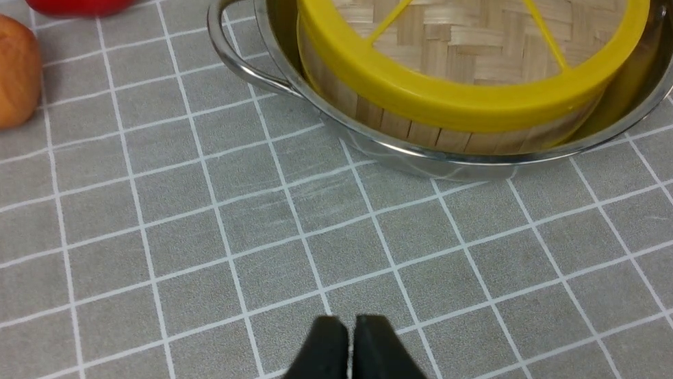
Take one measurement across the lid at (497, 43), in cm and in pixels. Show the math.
Real span ≈ 19.0 cm
Edge pixels: (312, 43), (636, 43)
Span in the image = 636 − 312 = 324 px
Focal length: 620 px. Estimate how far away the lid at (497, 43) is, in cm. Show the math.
Depth = focal length × real span / span in the image = 620 × 19.0 / 324 = 36.4 cm
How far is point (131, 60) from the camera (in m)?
0.457
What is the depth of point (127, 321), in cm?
36.1
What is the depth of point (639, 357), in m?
0.359
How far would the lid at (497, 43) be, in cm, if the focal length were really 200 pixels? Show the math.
Depth = focal length × real span / span in the image = 200 × 19.0 / 324 = 11.7 cm
